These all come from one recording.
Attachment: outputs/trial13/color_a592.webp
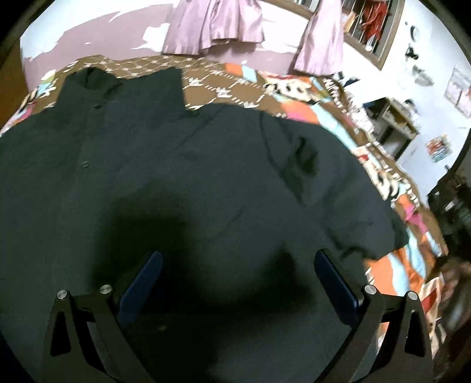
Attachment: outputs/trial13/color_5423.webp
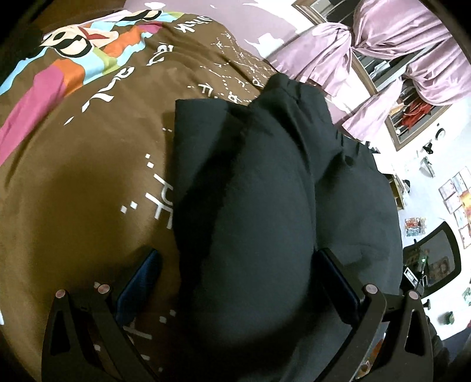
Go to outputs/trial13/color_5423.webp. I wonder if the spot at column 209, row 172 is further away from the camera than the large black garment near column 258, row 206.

yes

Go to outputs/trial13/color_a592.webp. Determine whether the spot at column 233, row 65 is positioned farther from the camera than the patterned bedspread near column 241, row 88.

yes

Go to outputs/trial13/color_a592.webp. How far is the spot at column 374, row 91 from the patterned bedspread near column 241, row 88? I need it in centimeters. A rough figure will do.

112 cm

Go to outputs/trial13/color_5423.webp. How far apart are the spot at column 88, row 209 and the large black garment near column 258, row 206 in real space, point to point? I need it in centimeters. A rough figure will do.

12 cm

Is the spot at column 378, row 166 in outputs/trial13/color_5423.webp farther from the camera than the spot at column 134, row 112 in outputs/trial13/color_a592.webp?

yes

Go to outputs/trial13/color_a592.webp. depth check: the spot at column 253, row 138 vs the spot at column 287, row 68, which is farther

the spot at column 287, row 68

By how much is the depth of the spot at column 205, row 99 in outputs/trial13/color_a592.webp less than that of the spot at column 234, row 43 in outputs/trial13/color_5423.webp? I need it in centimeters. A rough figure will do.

21 cm

